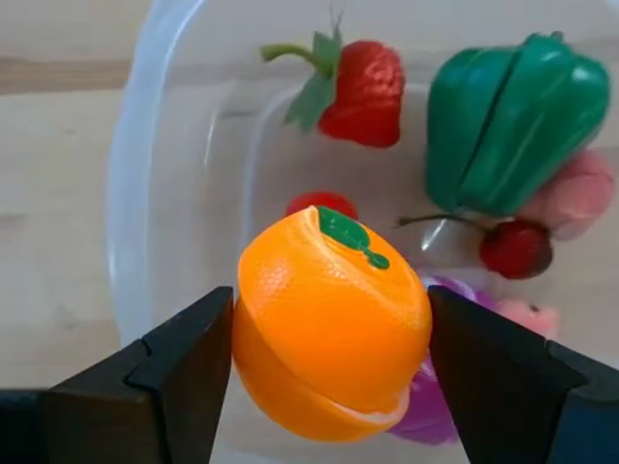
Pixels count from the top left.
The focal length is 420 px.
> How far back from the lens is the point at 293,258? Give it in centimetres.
9.5cm
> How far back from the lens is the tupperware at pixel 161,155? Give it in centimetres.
15.4cm
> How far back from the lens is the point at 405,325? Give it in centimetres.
9.1cm
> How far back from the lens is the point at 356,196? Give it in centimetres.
16.1cm
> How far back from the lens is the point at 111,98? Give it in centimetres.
15.0cm
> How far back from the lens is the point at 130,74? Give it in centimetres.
15.0cm
